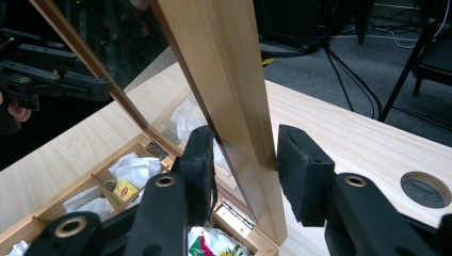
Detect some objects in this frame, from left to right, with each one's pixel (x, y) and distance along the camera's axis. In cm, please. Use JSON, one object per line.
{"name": "white tea bag", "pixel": [73, 204], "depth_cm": 26.6}
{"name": "white tea bag", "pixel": [101, 207], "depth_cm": 26.7}
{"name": "yellow tea bag", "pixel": [124, 189], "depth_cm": 27.6}
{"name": "black chair", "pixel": [431, 59], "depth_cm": 78.8}

